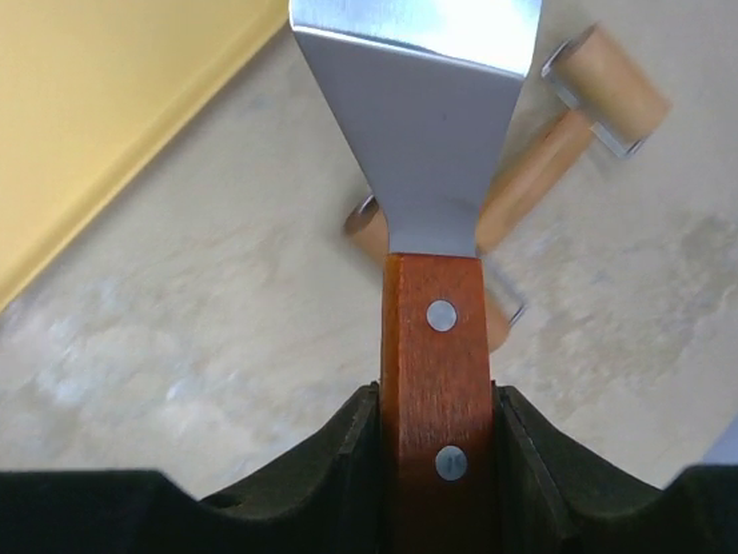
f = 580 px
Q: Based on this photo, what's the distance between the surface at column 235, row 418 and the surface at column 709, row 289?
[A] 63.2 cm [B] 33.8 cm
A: B
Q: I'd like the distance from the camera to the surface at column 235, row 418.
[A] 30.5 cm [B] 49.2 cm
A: A
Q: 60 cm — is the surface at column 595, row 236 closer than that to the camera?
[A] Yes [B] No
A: A
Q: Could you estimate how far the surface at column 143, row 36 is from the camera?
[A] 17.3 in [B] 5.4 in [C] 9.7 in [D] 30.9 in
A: C
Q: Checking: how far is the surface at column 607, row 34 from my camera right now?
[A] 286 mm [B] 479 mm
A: A
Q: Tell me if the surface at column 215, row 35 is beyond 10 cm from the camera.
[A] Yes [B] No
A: A
